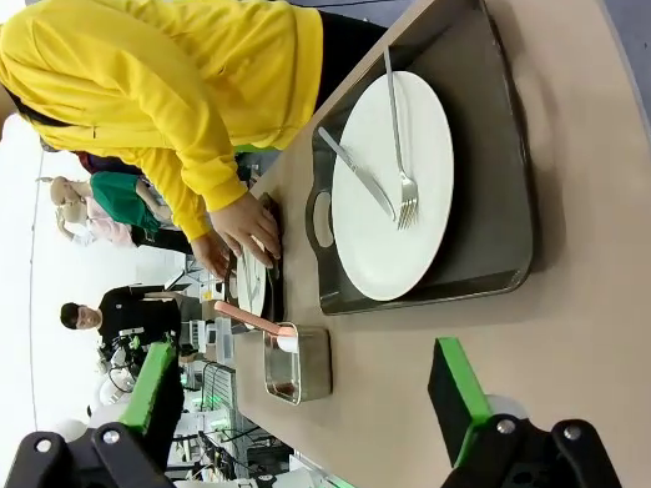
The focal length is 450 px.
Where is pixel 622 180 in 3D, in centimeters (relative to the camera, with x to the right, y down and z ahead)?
(20.4, -4.2, 26.1)

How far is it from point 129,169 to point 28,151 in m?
2.542

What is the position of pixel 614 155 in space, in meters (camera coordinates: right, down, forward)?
(0.202, -0.060, 0.267)

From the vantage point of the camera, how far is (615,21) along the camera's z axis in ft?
3.353

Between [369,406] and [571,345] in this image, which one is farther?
[369,406]

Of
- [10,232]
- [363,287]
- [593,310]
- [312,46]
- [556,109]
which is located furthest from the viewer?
[10,232]

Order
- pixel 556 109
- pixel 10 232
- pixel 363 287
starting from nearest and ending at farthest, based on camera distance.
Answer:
1. pixel 556 109
2. pixel 363 287
3. pixel 10 232

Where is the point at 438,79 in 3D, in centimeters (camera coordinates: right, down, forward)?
(12.0, -17.3, 44.7)

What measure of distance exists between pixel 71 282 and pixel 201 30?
3.832m

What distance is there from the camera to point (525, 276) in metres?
0.310

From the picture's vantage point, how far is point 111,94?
688 mm

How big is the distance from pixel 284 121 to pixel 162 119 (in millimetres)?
264

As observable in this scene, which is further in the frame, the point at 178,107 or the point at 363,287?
the point at 178,107

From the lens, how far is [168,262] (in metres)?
4.196

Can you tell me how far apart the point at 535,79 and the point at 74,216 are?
252.2 centimetres

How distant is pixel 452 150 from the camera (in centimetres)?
39.8

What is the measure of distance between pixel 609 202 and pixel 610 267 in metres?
0.045

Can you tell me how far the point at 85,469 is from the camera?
0.084m

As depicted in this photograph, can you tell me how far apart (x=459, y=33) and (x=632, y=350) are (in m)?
0.333

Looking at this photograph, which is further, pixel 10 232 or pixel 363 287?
pixel 10 232

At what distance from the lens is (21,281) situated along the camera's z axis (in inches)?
141.65

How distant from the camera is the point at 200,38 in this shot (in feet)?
2.374

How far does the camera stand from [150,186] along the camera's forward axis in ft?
7.626
